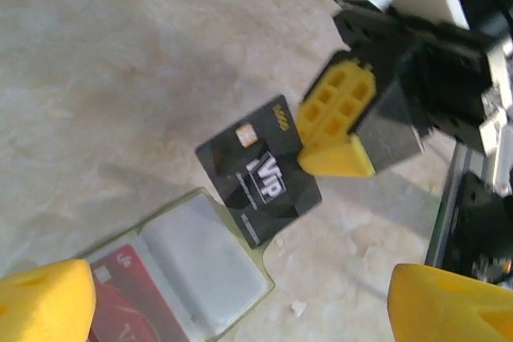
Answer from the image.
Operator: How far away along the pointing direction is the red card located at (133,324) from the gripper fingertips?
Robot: 12.5 centimetres in the pointing direction.
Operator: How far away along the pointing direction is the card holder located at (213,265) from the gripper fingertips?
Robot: 18.0 centimetres in the pointing direction.
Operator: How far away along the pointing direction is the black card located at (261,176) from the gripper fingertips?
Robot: 12.2 centimetres in the pointing direction.
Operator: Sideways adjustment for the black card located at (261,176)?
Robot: 1.1 centimetres right, roughly.
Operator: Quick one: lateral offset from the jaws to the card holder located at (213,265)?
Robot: 2.1 centimetres left or so.
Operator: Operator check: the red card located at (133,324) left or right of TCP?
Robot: My answer: left.
